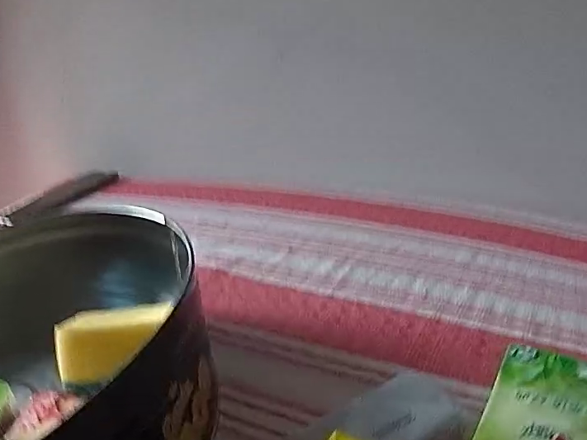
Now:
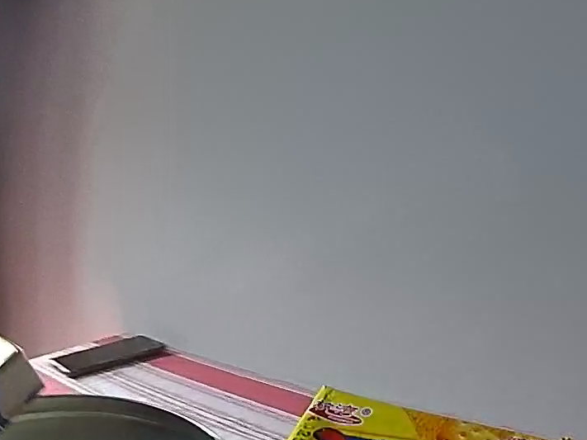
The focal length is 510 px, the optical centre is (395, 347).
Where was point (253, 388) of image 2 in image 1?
[214, 192]
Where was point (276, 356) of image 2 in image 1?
[235, 156]
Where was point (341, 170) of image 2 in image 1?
out of view
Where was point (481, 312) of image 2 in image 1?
[460, 73]
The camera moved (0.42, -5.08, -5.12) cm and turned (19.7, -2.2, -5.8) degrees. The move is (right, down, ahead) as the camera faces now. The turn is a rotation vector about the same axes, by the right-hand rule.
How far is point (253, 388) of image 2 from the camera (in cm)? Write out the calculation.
In image 1: (214, 192)
Lens distortion: too large to triangulate
Depth by eye ≈ 57.9 cm
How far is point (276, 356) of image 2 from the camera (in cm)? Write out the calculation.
In image 1: (235, 156)
Lens distortion: too large to triangulate
Depth by eye ≈ 61.8 cm
